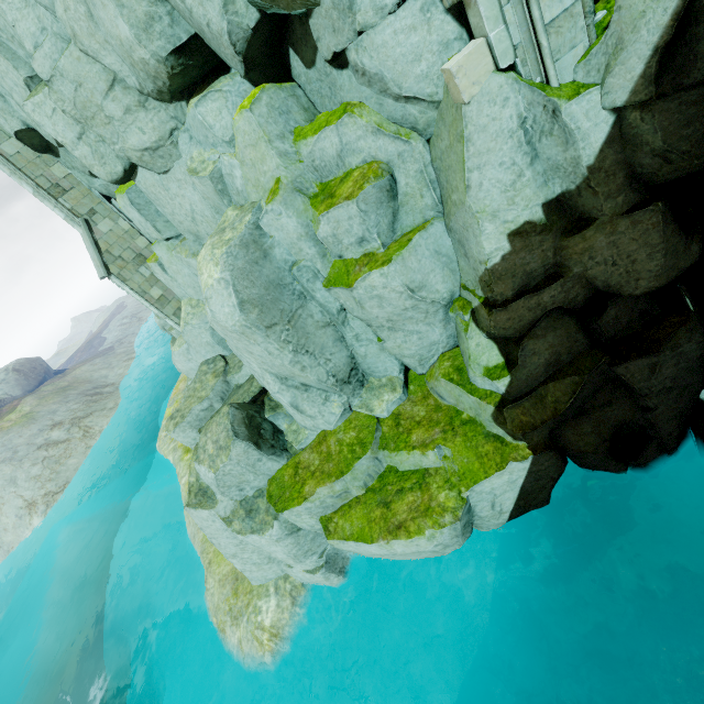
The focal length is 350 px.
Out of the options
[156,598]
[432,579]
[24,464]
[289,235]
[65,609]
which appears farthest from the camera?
[24,464]

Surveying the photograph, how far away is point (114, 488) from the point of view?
28.6 metres

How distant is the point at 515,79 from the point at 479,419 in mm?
5672

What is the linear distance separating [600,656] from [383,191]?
938cm

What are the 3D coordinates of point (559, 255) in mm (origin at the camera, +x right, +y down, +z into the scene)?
(3251, -1509, 5520)

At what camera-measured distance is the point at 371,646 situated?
355 inches

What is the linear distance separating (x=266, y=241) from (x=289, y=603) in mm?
10163

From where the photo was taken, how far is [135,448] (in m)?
31.9

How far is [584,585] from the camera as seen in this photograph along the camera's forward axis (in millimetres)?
7375

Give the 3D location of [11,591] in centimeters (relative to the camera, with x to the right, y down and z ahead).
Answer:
(-2562, 1800, 2648)

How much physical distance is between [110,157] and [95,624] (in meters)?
28.1

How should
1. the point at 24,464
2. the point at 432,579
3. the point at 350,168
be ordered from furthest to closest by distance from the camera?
the point at 24,464 > the point at 432,579 > the point at 350,168

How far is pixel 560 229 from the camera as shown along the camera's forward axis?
5344 mm

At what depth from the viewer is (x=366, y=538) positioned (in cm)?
769

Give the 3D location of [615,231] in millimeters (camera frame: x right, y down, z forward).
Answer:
(3771, -1724, 5039)

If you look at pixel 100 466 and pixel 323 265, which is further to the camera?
pixel 100 466

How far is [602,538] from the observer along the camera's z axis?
25.2 ft

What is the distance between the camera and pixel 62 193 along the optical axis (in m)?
12.7

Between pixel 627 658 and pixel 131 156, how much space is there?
49.3 feet

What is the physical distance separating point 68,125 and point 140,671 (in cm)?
2008

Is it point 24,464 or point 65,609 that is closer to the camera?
point 65,609

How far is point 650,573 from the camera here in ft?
22.7

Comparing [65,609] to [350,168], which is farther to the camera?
[65,609]
